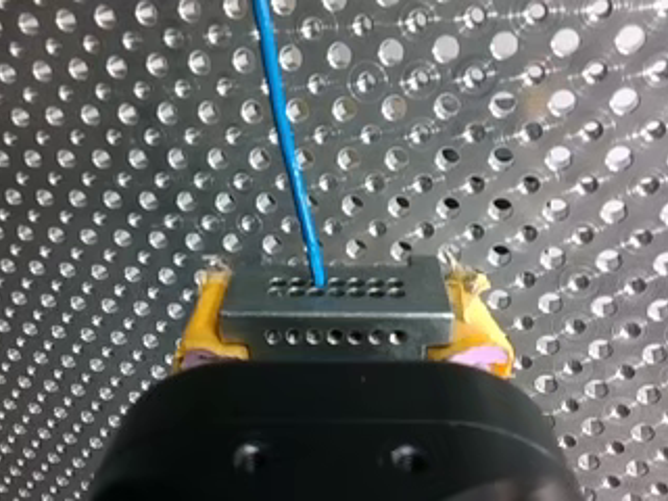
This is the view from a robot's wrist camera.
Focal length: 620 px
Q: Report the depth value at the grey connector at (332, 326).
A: About 116mm
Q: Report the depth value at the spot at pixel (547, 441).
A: About 80mm
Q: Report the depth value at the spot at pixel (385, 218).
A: About 261mm
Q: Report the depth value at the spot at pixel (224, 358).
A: About 117mm
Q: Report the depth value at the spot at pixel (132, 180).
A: About 298mm
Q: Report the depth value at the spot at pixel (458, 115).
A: About 234mm
